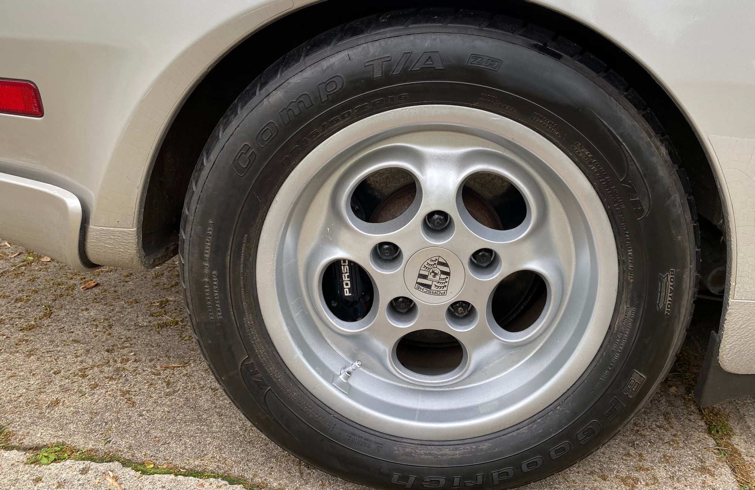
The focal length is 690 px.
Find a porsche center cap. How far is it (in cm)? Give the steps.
Position in the image: (434, 275)
Endpoints: (404, 273), (463, 276)
Size in the image = √((463 - 404)² + (276 - 273)²) = 59 px
Actual size ≈ 7.5 cm
Distance = focal length · actual size / size in the image = 690 · 7.5 / 59 = 87.7 cm
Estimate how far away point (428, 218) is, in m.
0.865
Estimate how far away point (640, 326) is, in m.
0.820
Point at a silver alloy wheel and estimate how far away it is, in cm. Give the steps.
Position in the image: (488, 347)
Endpoints: (256, 268), (615, 277)
Size in the image = √((615 - 256)² + (277 - 268)²) = 359 px
Actual size ≈ 45.2 cm
Distance = focal length · actual size / size in the image = 690 · 45.2 / 359 = 86.9 cm
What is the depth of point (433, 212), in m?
0.865
